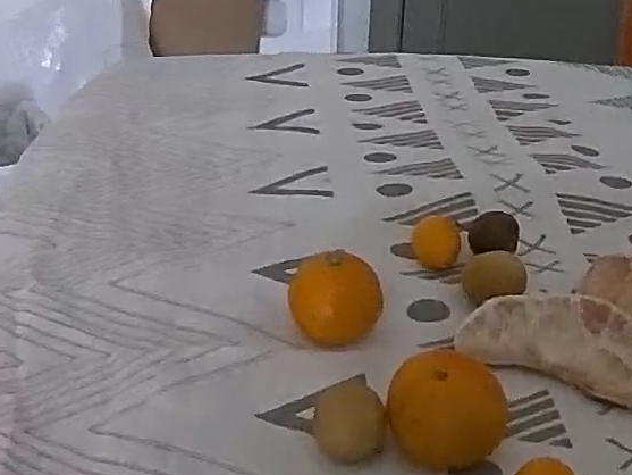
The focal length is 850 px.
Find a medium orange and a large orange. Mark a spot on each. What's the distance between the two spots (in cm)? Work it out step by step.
Medium orange: at (334, 298), depth ≈ 33.3 cm
Large orange: at (446, 407), depth ≈ 28.1 cm
Offset across the image ≈ 5.5 cm
Depth offset = 33.3 − 28.1 = 5.2 cm
Distance = √(offset across the image² + depth offset²) = √(5.5² + 5.2²) = 7.6 cm
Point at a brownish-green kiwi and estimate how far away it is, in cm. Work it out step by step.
Position in the image: (350, 421)
Edge pixels: (332, 385), (365, 461)
Size in pixels = √((365 − 332)² + (461 − 385)²) = 83 px
Physical size ≈ 2.8 cm
Distance = focal length × physical size / size in pixels = 850 × 2.8 / 83 = 28.7 cm
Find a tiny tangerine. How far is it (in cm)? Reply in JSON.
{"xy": [435, 241], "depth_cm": 38.9}
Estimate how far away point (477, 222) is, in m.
0.400
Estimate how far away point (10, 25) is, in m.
1.612
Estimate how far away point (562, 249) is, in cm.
42.1
